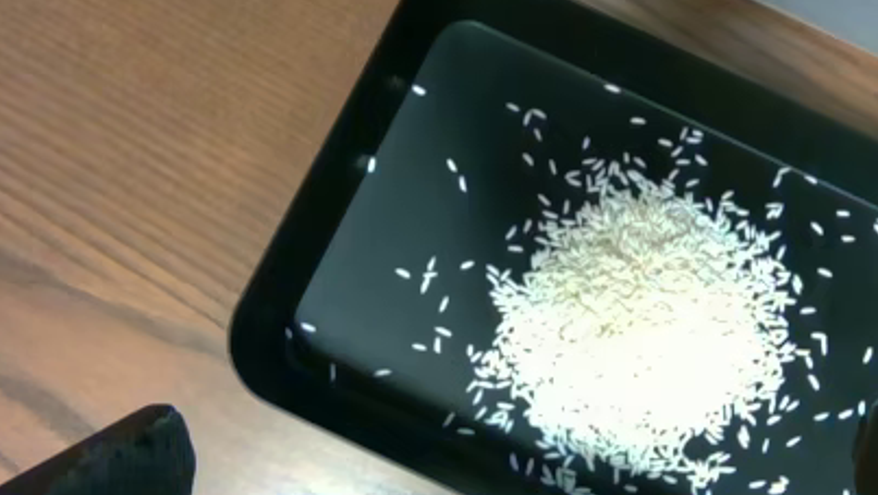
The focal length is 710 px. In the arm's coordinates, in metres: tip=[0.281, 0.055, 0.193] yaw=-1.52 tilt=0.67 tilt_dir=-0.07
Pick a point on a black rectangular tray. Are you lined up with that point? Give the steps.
Black rectangular tray: pixel (489, 38)
Going straight down, the gripper lands at: (475, 373)
Offset right in the image ≈ 0.002 m
Offset up in the image ≈ 0.145 m
Image right, in the arm's axes = (cos(yaw), sin(yaw)) = (cos(-1.52), sin(-1.52)) = (0.051, -0.999)
Image up, in the arm's axes = (-sin(yaw), cos(yaw)) = (0.999, 0.051)
Move = offset right × image right + offset up × image up = 0.002 × (0.051, -0.999) + 0.145 × (0.999, 0.051) = (0.145, 0.005) m
Goal = tip + move = (0.281, 0.055) + (0.145, 0.005) = (0.426, 0.060) m
Distance to move = √(0.145² + 0.005²) = 0.145 m
Lined up (within 0.02 m)? 0.145 ≥ 0.02, so no
